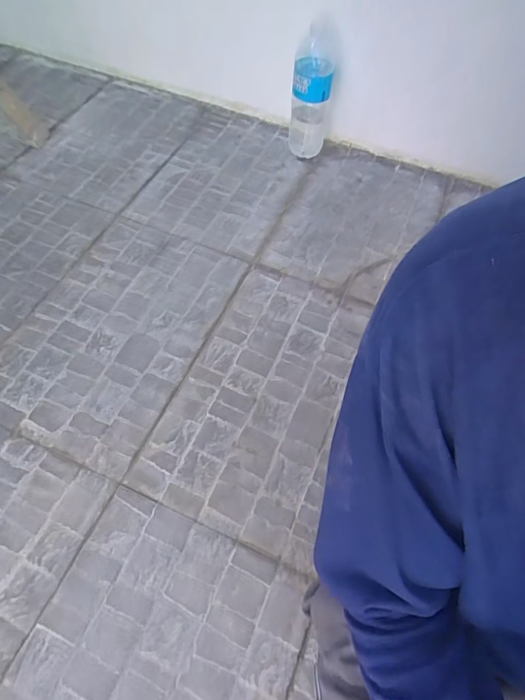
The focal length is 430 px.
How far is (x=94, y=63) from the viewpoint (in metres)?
1.07

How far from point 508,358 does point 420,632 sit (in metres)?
0.21

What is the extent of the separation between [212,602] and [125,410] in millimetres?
287

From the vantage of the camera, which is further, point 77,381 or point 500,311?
point 77,381

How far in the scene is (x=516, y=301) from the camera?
15.8cm

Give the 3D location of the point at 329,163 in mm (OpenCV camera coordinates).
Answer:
(152, -423, 965)

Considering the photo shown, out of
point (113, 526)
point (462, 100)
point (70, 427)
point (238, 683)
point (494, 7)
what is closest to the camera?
point (238, 683)

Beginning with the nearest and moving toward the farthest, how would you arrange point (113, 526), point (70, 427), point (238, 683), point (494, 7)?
1. point (238, 683)
2. point (113, 526)
3. point (70, 427)
4. point (494, 7)

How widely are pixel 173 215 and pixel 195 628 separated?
0.71m

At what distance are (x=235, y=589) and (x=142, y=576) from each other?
11.8 cm

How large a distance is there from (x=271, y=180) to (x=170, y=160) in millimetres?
228

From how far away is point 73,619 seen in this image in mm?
510

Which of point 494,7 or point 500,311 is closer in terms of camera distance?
point 500,311

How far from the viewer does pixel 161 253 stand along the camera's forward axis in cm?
80.3

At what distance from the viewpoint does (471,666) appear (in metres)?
0.26

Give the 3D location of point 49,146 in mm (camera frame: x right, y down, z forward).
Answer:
(-473, -452, 945)

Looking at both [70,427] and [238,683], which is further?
[70,427]

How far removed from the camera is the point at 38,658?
0.49 metres

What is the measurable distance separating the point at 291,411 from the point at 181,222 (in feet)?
1.48

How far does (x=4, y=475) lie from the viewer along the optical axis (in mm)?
589

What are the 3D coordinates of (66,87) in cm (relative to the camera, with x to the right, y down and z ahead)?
(-49.9, -66.7, 108.0)

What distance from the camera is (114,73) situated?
1.10 m

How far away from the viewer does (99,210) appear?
86.2 cm
